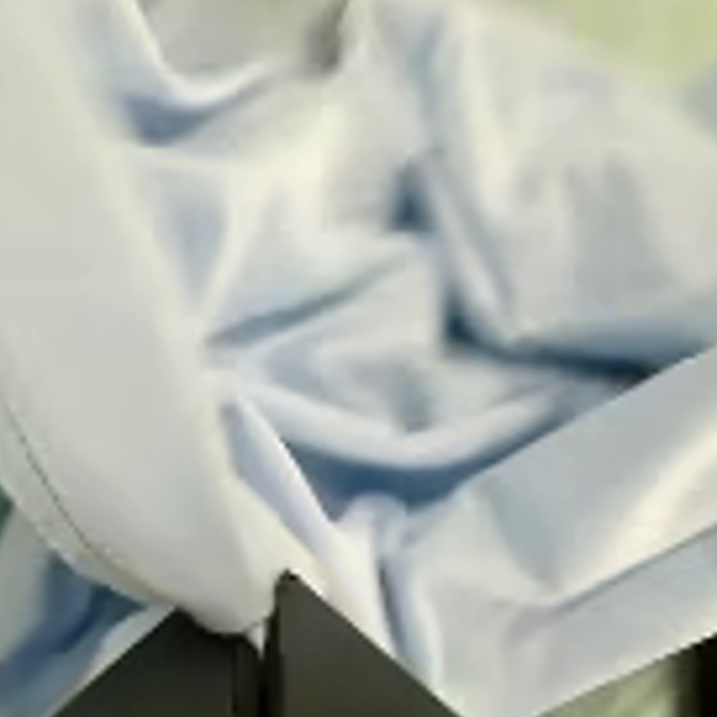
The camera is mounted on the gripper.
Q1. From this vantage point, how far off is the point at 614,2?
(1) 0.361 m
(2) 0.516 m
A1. 2

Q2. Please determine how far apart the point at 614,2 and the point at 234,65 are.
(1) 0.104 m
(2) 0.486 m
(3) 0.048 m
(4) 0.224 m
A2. 4

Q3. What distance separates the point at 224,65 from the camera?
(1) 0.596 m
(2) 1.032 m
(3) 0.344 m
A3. 3

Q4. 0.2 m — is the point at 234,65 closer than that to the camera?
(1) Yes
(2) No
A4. 2

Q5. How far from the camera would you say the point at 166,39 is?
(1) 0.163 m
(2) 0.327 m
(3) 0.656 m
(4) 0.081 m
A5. 2

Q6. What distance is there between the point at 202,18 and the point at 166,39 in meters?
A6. 0.016 m

